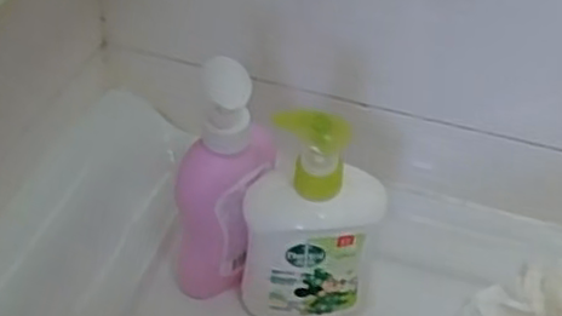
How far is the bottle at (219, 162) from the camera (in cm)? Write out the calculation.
Endpoints: (244, 68), (190, 296)
Real size: about 15.7 cm
Size in the image = sqrt((244 - 190)^2 + (296 - 68)^2) = 234 px
Focal length: about 840 px
Depth = focal length * real size / size in the image = 840 * 15.7 / 234 = 56.4 cm
